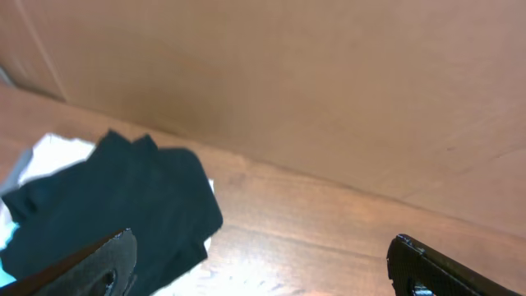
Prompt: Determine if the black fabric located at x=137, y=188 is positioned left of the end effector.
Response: Yes

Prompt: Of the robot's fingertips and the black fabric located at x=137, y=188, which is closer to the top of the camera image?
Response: The black fabric located at x=137, y=188

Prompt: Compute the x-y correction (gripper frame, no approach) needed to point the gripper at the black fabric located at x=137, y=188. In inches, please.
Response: Left 6.1 inches, down 4.6 inches

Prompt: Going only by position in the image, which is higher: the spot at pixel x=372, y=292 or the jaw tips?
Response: The jaw tips

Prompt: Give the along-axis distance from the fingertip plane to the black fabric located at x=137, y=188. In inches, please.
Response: 7.9 inches

